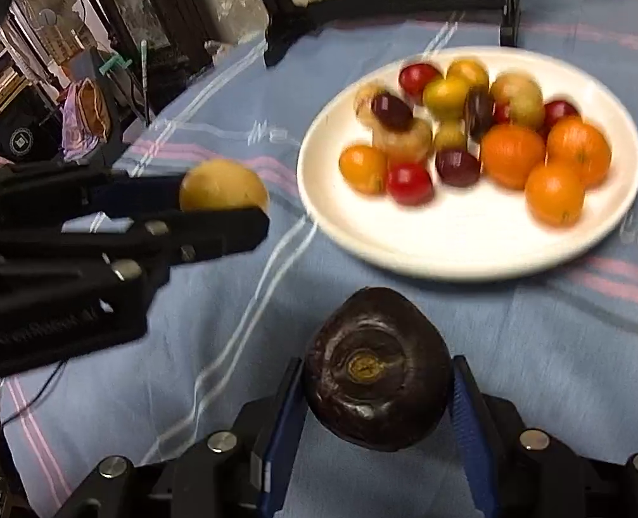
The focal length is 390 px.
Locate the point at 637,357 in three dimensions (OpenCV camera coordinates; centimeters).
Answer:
(16.6, 5.3, 15.0)

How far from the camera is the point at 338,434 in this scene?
105mm

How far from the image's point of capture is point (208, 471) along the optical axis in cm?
6.7

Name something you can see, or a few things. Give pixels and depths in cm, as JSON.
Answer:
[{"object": "dark purple-brown fruit", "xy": [375, 375], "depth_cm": 10.3}]

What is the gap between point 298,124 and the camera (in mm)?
385

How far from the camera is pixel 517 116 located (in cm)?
22.8

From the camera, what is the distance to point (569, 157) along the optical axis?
0.200 metres

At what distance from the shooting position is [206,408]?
237 millimetres

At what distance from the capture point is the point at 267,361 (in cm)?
24.3

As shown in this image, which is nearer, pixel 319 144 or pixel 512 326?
pixel 512 326

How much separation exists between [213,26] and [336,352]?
1683mm

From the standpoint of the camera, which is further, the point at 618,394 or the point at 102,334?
the point at 618,394

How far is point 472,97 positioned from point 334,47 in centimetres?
30.0

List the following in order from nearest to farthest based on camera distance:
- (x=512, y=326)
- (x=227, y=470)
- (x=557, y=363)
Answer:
(x=227, y=470), (x=557, y=363), (x=512, y=326)

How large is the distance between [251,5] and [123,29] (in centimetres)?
77.5

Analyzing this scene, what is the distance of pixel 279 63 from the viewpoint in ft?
1.704

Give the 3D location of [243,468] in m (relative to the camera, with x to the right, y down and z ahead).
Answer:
(-0.017, 0.043, 0.072)

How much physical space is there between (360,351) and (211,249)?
59mm
